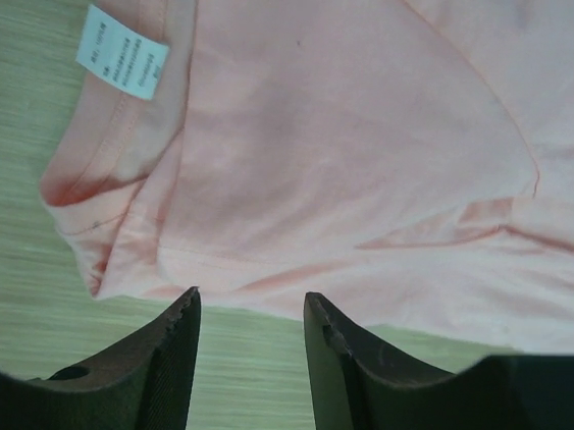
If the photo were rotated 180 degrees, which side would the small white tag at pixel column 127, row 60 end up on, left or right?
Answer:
right
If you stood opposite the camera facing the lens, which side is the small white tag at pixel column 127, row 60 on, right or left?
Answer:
right
